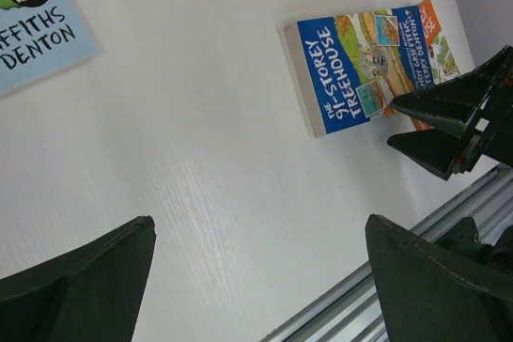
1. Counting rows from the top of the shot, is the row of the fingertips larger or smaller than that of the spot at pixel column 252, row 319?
Smaller.
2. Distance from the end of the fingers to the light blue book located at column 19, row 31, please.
About 0.242 m.
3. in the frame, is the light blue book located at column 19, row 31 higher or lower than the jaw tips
Higher.
